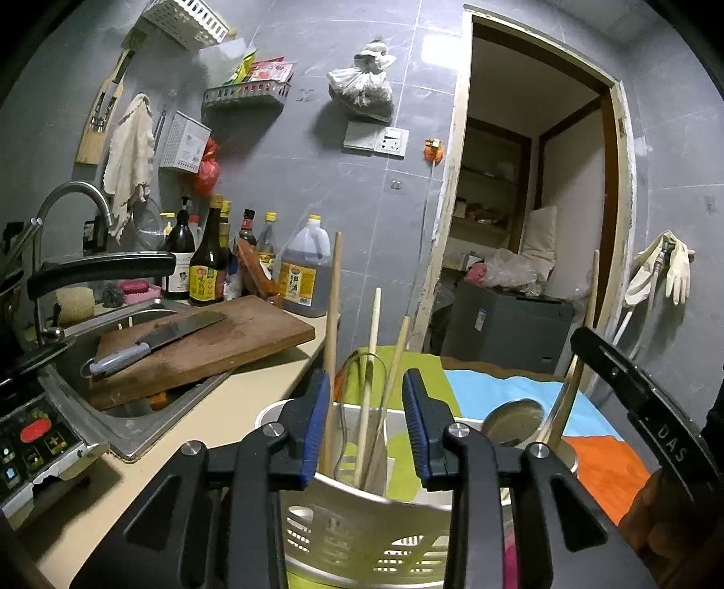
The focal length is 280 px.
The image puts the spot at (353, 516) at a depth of 10cm.
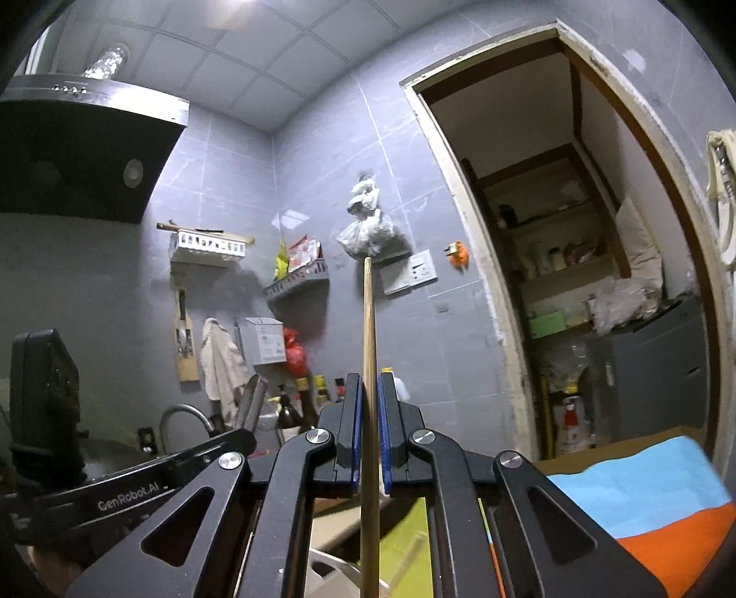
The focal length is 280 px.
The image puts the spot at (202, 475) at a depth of 6cm.
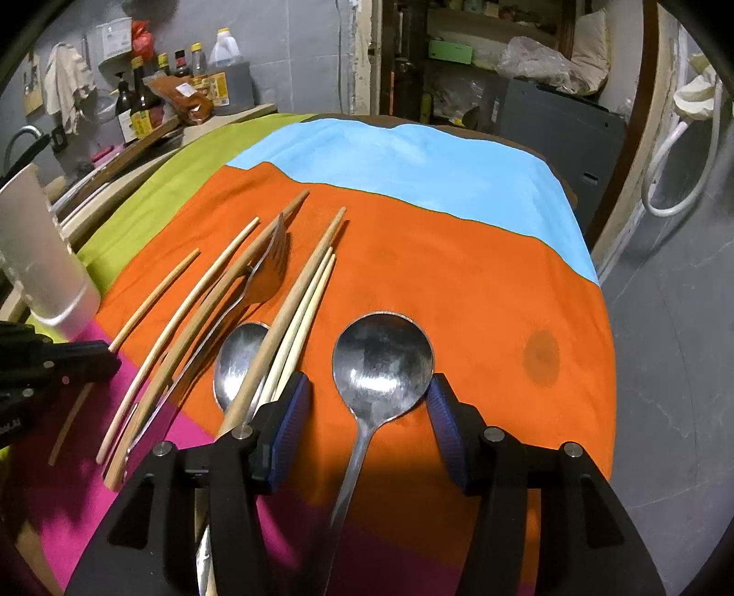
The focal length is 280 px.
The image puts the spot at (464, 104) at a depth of 132cm.
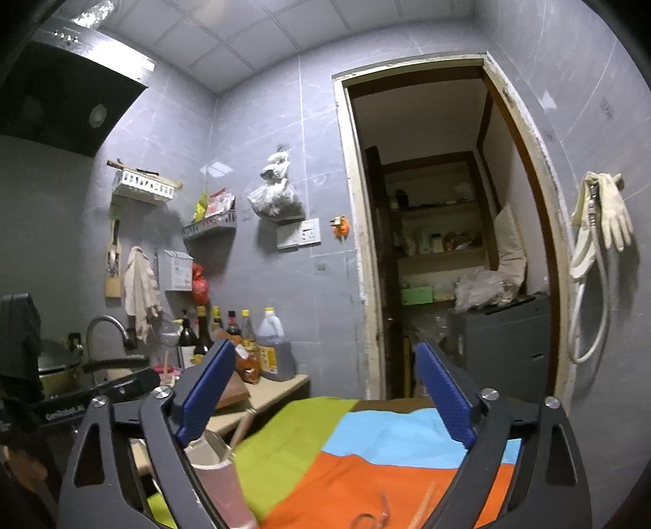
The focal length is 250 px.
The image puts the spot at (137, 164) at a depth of 77cm.
